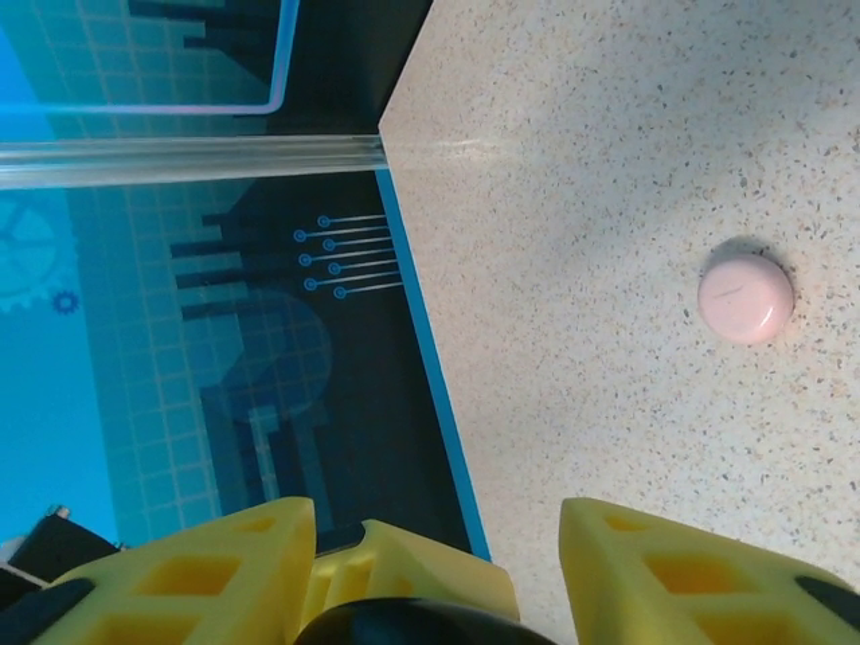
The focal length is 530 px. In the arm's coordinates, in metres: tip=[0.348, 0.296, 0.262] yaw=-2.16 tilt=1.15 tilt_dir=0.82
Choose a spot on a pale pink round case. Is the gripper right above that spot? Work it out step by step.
Pale pink round case: at (746, 297)
Spot straight below the gripper: right of the picture
Error right in the picture ≈ -0.105 m
Error up in the picture ≈ -0.010 m
Picture right, in the arm's axes = (cos(yaw), sin(yaw)) = (cos(-2.16), sin(-2.16)) = (-0.556, -0.831)
Picture up, in the arm's axes = (-sin(yaw), cos(yaw)) = (0.831, -0.556)
Move = error right × picture right + error up × picture up = -0.105 × (-0.556, -0.831) + (-0.010) × (0.831, -0.556) = (0.050, 0.093) m
New position = tip + move = (0.348, 0.296) + (0.050, 0.093) = (0.398, 0.389) m
Length of the move = √(0.050² + 0.093²) = 0.106 m
Lined up (within 0.02 m)? 0.106 ≥ 0.02, so no
